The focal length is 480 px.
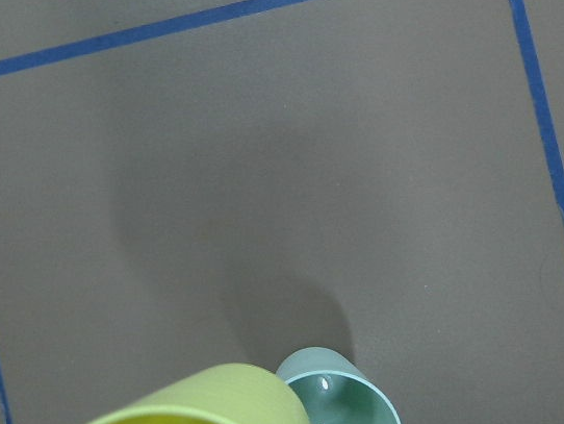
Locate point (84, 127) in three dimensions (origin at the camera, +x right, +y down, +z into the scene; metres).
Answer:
(-0.135, -0.058, 0.328)

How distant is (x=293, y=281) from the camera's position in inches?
12.88

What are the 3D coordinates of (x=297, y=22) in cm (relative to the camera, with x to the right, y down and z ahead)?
(1.0, -12.9, 32.9)

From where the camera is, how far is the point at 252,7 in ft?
1.080

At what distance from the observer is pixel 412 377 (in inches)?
12.83

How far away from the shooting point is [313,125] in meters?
0.328

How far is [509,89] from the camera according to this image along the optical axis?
0.329 meters

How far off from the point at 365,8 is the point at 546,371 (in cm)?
27.5

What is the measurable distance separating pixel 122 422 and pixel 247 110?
0.755 ft

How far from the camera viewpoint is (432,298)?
0.327 m

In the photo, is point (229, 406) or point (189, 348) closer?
point (229, 406)

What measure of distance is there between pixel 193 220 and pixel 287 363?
11.3 cm

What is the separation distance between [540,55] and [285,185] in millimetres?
194

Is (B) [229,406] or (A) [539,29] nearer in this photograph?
(B) [229,406]

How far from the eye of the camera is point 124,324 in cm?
32.6

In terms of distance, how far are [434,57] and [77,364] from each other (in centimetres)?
32.1

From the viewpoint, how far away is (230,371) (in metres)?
0.155

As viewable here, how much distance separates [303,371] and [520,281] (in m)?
0.175

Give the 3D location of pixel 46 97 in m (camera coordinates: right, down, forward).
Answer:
(-0.162, -0.079, 0.328)

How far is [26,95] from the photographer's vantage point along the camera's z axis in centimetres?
32.8
